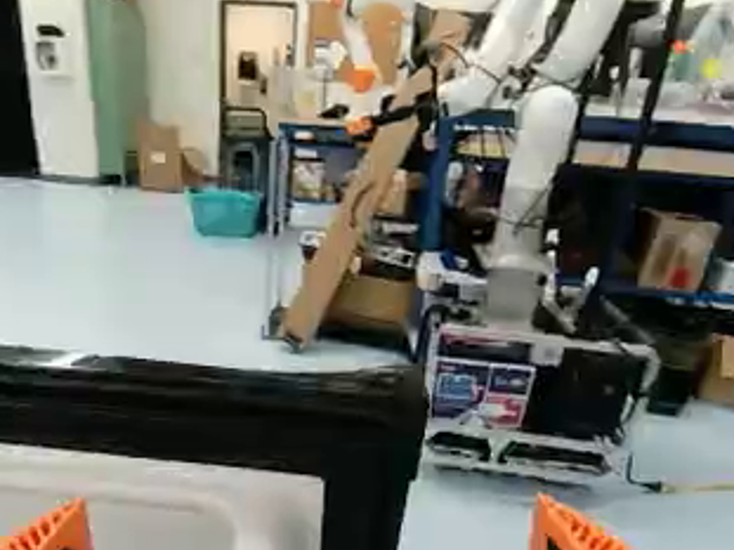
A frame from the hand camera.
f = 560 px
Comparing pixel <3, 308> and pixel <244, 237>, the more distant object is pixel <244, 237>.
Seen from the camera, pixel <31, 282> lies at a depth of 9.3 feet.
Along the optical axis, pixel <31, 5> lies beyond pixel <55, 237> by 6.8 feet.
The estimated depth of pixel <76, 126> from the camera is 20.3 feet.
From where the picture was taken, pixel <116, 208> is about 16.5 feet away.
